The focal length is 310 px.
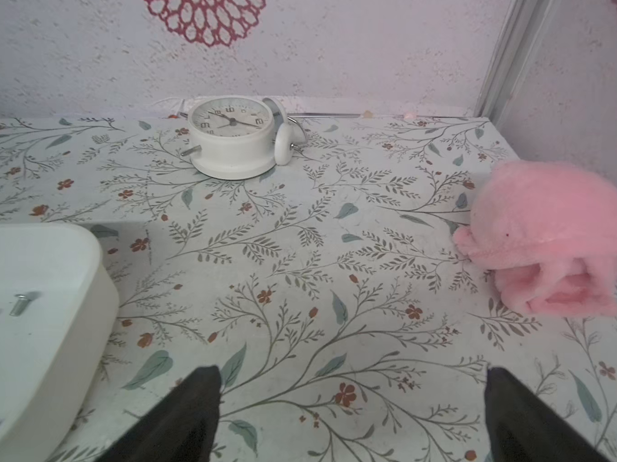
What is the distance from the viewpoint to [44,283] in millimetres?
302

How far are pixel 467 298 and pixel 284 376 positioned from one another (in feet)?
0.592

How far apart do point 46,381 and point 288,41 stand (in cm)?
45.0

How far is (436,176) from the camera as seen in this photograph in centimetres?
39.4

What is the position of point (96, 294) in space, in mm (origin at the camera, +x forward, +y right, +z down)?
(243, -148, 41)

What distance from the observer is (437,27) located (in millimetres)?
434

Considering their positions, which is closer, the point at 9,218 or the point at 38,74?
the point at 9,218

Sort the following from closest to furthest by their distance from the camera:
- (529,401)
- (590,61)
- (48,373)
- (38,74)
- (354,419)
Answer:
(529,401), (48,373), (354,419), (590,61), (38,74)

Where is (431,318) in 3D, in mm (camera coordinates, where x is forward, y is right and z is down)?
(270, 114, 74)

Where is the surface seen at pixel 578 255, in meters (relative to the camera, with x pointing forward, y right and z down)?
(0.197, 0.196, 0.017)

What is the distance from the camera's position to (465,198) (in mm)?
366

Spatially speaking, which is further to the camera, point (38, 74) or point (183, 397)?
point (38, 74)

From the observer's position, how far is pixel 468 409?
0.225 meters

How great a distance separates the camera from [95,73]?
0.482 meters

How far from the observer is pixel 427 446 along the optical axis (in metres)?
0.214

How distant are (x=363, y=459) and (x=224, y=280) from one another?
18.0cm

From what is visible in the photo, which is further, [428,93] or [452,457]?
[428,93]

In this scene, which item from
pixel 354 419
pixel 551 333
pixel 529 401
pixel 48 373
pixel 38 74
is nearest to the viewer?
pixel 529 401

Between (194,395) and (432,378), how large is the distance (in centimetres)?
21.2

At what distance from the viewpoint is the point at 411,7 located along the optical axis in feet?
1.369

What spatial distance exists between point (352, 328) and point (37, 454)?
210mm

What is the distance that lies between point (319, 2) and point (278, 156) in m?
0.229

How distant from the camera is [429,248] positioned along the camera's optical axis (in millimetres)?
320
